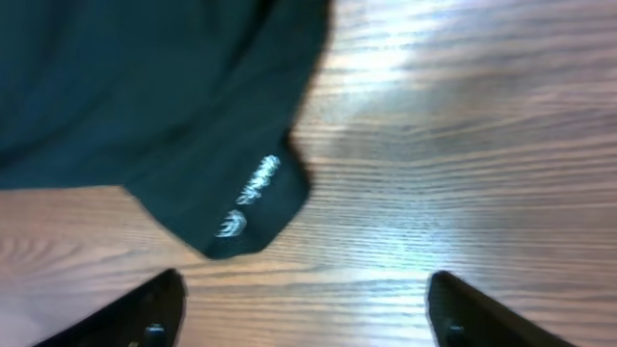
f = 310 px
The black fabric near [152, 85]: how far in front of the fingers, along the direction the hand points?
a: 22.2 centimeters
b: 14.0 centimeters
b
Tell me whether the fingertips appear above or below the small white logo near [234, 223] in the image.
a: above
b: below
b
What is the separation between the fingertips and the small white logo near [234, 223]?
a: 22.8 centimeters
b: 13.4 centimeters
b
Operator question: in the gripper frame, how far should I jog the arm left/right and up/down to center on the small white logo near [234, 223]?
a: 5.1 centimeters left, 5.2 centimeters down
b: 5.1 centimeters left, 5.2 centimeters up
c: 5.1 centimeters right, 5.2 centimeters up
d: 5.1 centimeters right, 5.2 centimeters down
a
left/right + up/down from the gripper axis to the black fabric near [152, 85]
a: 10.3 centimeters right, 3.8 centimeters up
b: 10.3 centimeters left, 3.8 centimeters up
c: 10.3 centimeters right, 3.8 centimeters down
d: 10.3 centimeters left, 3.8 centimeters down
b
